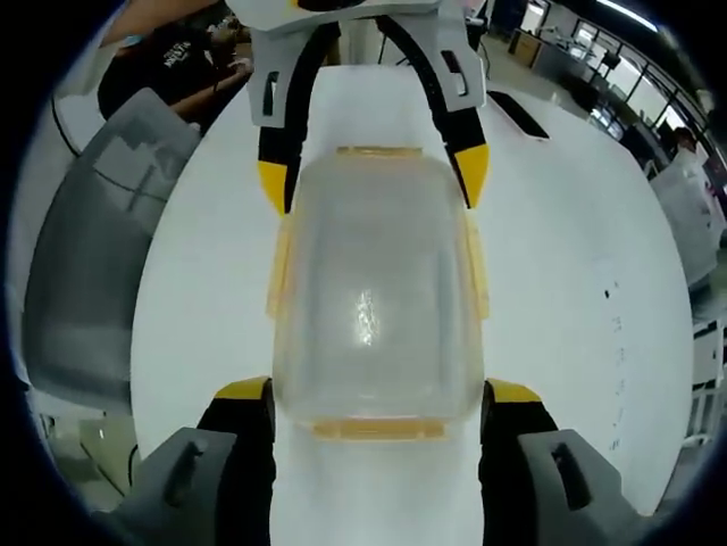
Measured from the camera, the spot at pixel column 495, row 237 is 21.5 centimetres away.
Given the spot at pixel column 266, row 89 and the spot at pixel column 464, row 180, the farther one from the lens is the spot at pixel column 464, row 180.
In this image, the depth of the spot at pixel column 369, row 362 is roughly 14.4 centimetres.
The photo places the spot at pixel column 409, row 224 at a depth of 17.6 centimetres.
